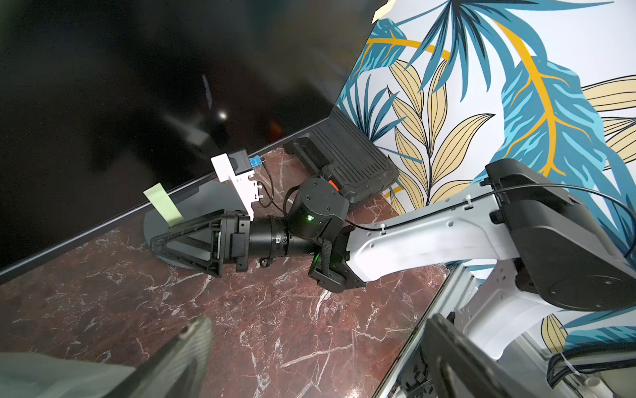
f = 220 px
Query: What's the lateral misalignment of the pale yellow sticky note at (155, 194) relative to the jaws? (Unit: inches) Leave out the unit. Use signs: + is right.
Result: -7.4
Query: Forward gap along the gripper's pointing direction between gripper tips and the pale yellow sticky note at (155, 194)? (Unit: inches) Leave out the unit.
Result: 6.8
